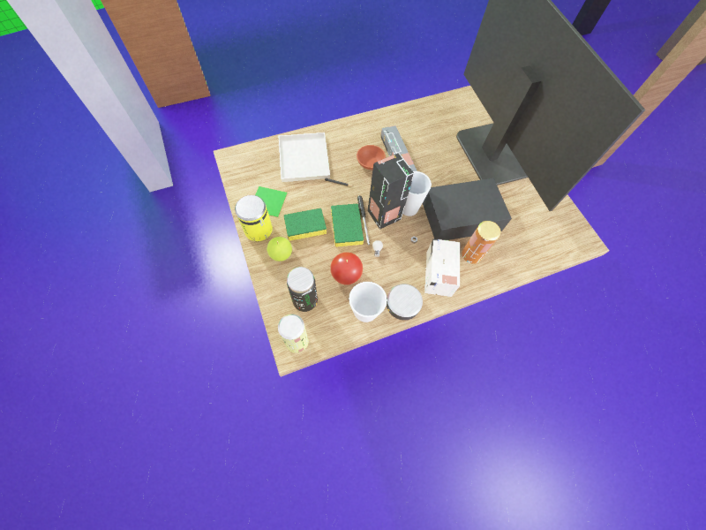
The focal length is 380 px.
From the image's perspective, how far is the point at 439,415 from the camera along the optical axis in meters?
1.50

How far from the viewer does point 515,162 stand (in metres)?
1.13

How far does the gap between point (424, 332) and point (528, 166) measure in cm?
85.4

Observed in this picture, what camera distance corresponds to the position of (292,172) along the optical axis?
3.572 ft

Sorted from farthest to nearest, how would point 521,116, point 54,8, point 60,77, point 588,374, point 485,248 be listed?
point 60,77, point 588,374, point 54,8, point 521,116, point 485,248

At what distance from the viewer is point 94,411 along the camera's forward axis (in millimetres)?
1456

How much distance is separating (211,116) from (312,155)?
4.310 feet

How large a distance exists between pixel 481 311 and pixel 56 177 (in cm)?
217.8

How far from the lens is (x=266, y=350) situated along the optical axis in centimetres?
158.0

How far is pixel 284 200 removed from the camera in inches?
41.38

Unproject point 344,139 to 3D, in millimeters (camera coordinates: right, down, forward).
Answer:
(-26, -384, 1154)

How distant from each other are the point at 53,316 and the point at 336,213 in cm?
141.3

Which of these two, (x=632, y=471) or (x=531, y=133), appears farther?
(x=632, y=471)

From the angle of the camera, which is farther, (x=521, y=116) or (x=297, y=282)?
(x=521, y=116)

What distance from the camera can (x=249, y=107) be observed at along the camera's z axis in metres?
2.16

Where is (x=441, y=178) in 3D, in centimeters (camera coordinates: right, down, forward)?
(25.9, -25.1, 110.4)

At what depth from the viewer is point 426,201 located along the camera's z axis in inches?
40.41
